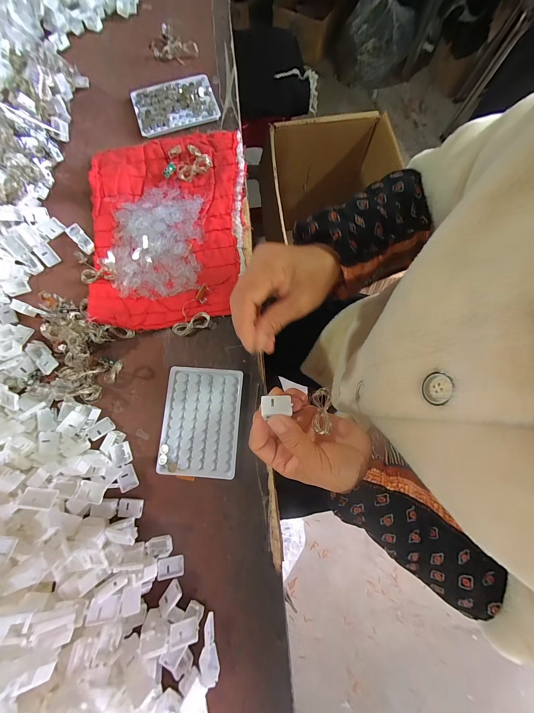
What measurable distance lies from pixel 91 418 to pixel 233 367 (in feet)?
0.609

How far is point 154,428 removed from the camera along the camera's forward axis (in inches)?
12.52

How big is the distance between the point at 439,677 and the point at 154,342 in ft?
4.654

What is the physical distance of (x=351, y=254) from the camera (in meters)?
0.239

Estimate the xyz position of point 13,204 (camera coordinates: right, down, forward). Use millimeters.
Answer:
(-363, -218, 360)

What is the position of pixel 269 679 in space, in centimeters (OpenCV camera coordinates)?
(0.2, 34.1, 26.6)

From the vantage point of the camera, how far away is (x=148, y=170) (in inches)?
15.39

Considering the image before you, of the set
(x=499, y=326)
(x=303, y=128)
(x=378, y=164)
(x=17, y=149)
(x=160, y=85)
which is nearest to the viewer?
(x=499, y=326)

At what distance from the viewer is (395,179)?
277 millimetres

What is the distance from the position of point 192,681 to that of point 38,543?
20.9cm

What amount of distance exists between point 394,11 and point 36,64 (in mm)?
1745

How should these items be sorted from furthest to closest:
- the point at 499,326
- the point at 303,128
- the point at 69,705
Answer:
the point at 303,128 → the point at 69,705 → the point at 499,326

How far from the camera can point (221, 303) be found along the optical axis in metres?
0.342

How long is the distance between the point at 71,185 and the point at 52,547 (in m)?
0.489

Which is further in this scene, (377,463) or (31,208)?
(31,208)

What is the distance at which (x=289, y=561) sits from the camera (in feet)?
2.711

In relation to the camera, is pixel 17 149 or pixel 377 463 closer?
pixel 377 463

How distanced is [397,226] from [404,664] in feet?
4.518

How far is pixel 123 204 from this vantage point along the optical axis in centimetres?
37.2

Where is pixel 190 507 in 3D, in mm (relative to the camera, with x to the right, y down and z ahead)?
(-92, 180, 300)

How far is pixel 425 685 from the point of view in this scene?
849mm

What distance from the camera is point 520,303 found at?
14.1 cm

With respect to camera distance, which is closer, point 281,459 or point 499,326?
point 499,326
